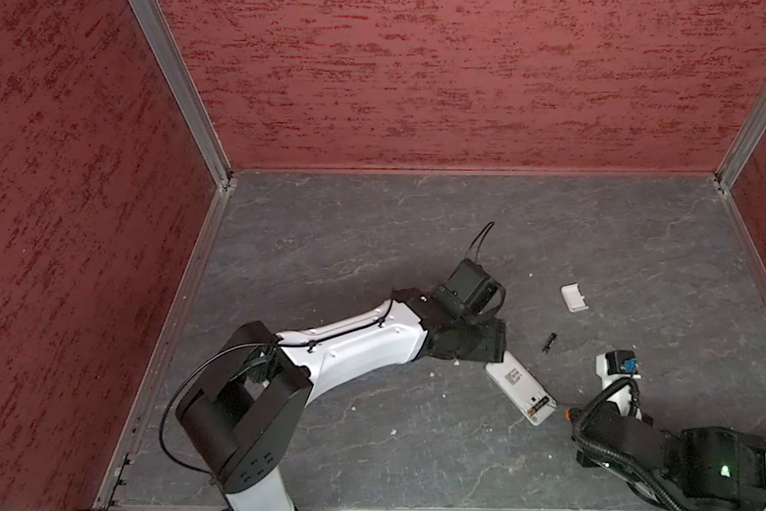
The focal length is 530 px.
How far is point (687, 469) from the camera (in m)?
0.559
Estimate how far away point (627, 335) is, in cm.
98.0
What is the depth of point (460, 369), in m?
0.931
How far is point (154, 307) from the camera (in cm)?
100.2
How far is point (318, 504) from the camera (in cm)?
79.0
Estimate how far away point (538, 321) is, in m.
0.997
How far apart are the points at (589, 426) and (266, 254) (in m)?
0.751
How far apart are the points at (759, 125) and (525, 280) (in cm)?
62.3
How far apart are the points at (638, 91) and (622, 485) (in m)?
0.746
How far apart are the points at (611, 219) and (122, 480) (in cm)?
102.0
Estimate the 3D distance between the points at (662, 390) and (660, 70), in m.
0.614
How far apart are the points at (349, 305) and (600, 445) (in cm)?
59.9
